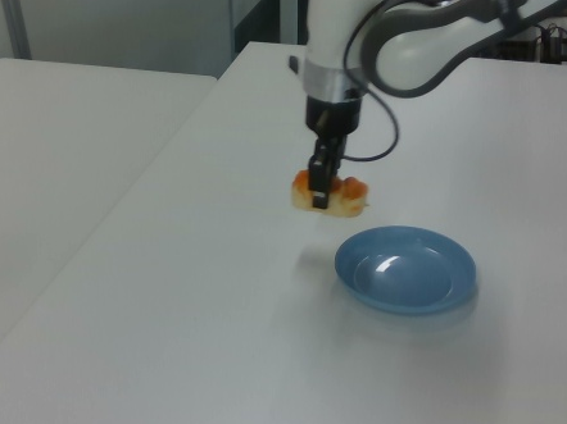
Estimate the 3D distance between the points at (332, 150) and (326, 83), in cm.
10.9
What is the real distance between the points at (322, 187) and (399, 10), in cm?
28.0
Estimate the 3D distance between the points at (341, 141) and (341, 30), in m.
0.191
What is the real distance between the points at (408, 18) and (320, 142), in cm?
24.1
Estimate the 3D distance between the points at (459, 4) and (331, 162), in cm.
30.7
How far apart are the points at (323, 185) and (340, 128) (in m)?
0.081
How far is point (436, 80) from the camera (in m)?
0.881
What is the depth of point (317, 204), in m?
1.129
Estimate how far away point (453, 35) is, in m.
0.844
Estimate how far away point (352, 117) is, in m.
1.039
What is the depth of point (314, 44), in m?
0.986
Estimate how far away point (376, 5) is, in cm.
94.4
